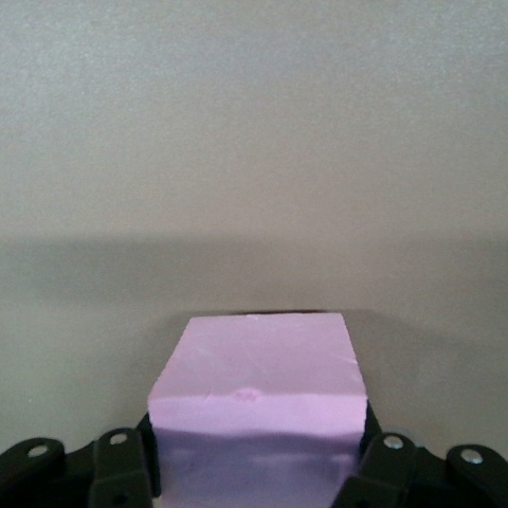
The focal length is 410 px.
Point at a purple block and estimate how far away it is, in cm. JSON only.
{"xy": [257, 401], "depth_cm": 12.1}
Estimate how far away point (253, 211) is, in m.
0.18
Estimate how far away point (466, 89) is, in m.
0.16
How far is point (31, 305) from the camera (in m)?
0.20
